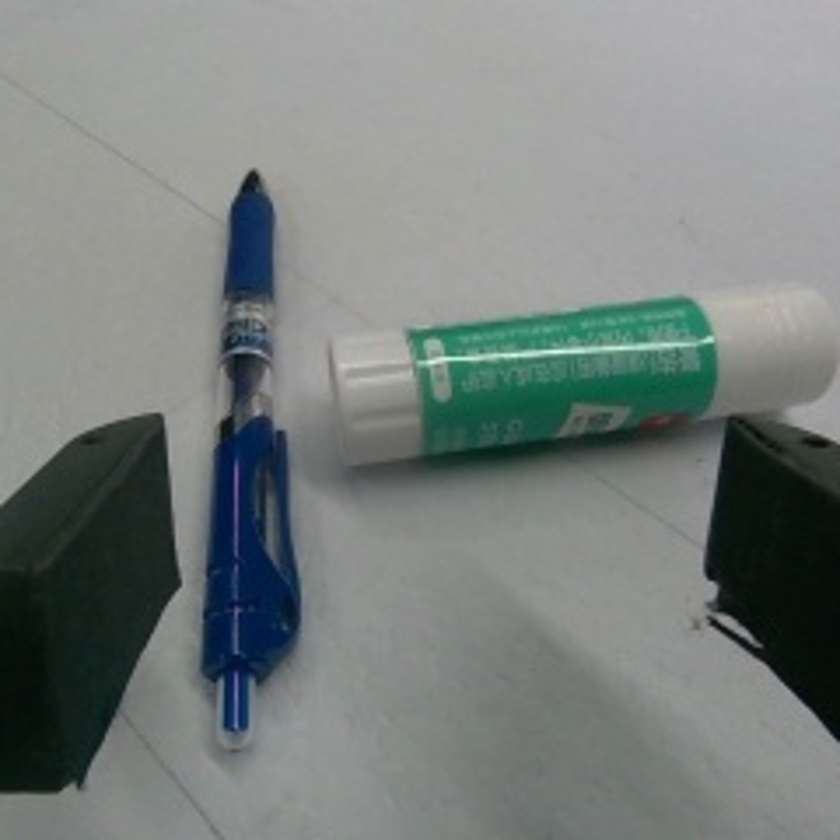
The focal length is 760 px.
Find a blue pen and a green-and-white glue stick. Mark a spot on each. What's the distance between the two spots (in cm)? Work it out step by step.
Blue pen: pixel (246, 463), depth ≈ 14.2 cm
Green-and-white glue stick: pixel (579, 372), depth ≈ 14.0 cm
Gap in the image plane ≈ 6.4 cm
Depth gap = 14.2 − 14.0 = 0.2 cm
Distance = √(gap in the image plane² + depth gap²) = √(6.4² + 0.2²) = 6.4 cm
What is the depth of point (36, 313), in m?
0.184
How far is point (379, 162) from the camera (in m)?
0.225
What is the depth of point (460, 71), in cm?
25.9
